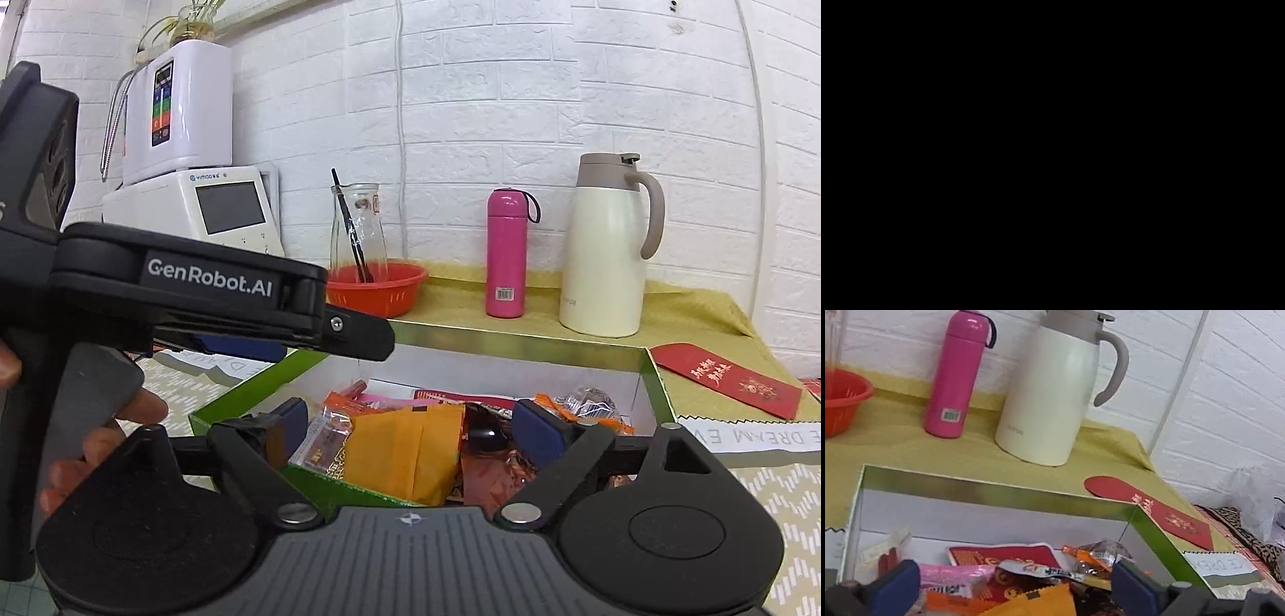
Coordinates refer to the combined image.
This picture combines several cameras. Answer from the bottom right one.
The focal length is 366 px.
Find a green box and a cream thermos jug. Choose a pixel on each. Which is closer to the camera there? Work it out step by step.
Green box: pixel (1164, 539), depth ≈ 33.4 cm
Cream thermos jug: pixel (1056, 385), depth ≈ 54.0 cm
Compare the depths: 33.4 < 54.0
Closer: green box
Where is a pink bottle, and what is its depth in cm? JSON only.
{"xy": [958, 373], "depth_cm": 52.7}
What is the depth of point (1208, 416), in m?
0.81
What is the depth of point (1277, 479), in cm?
104.4
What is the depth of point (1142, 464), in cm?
74.9
